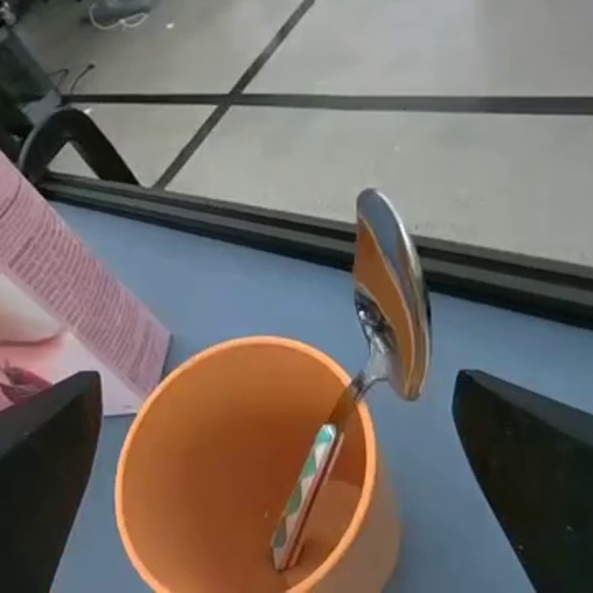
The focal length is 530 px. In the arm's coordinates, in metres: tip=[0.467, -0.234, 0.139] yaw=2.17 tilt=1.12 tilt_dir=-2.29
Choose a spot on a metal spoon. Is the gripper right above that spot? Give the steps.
Metal spoon: at (387, 297)
Going straight down, the gripper lands at: (412, 547)
Error right in the image ≈ 0.026 m (as if seen from straight overhead; perspective puts the point's pixel left of the landing spot)
Error up in the image ≈ 0.014 m
Image right, in the arm's axes = (cos(yaw), sin(yaw)) = (cos(2.17), sin(2.17)) = (-0.564, 0.826)
Image up, in the arm's axes = (-sin(yaw), cos(yaw)) = (-0.826, -0.564)
Move = error right × image right + error up × image up = 0.026 × (-0.564, 0.826) + 0.014 × (-0.826, -0.564) = (-0.026, 0.014) m
New position = tip + move = (0.467, -0.234) + (-0.026, 0.014) = (0.441, -0.220) m
Distance to move = √((-0.026)² + 0.014²) = 0.030 m
Lined up (within 0.02 m)? 0.030 ≥ 0.02, so no
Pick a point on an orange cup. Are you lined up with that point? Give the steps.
Orange cup: at (247, 470)
Going straight down, the gripper lands at: (412, 547)
Error right in the image ≈ -0.043 m
Error up in the image ≈ 0.020 m
Image right, in the arm's axes = (cos(yaw), sin(yaw)) = (cos(2.17), sin(2.17)) = (-0.564, 0.826)
Image up, in the arm's axes = (-sin(yaw), cos(yaw)) = (-0.826, -0.564)
Move = error right × image right + error up × image up = -0.043 × (-0.564, 0.826) + 0.020 × (-0.826, -0.564) = (0.008, -0.047) m
New position = tip + move = (0.467, -0.234) + (0.008, -0.047) = (0.475, -0.281) m
Distance to move = √(0.008² + (-0.047)²) = 0.048 m
Lined up (within 0.02 m)? 0.048 ≥ 0.02, so no
